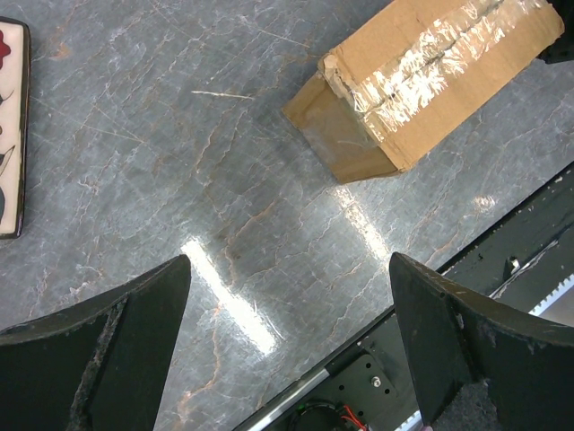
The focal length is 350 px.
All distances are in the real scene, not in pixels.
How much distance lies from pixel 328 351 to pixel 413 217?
0.618 feet

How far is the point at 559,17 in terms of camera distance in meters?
0.302

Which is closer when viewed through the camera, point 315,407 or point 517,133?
point 315,407

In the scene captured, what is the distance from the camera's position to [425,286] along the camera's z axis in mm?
109

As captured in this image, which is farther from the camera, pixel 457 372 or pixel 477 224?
pixel 477 224

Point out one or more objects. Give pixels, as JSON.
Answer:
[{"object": "clear tape", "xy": [430, 63]}]

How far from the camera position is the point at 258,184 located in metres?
0.395

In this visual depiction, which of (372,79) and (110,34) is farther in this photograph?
(110,34)

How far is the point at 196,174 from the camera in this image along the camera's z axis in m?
0.384

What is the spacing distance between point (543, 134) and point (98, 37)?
0.546 meters

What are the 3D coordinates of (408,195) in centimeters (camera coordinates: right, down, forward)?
(14.1, -2.6, 42.5)

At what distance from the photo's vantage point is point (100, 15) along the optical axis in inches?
14.39

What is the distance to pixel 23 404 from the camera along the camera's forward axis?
6.1 cm

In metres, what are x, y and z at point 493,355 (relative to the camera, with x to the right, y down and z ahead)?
(0.042, 0.029, 0.072)

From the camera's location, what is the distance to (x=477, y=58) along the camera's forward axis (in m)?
0.288

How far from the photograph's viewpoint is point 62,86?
360 mm

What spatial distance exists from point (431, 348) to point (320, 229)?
30.4cm

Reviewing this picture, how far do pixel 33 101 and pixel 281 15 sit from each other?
0.278 meters
